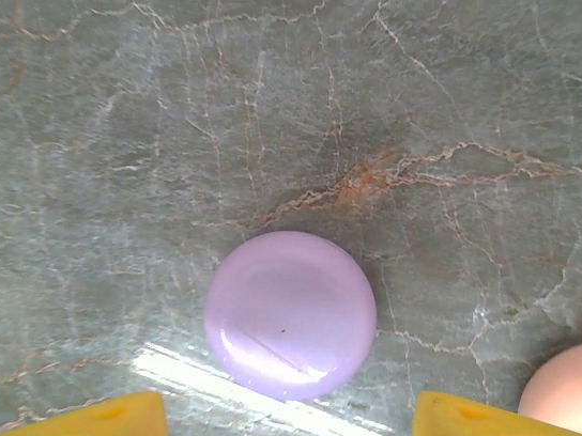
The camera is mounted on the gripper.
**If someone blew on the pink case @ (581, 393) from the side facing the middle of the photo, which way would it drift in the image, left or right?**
Right.

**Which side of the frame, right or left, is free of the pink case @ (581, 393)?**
Left.

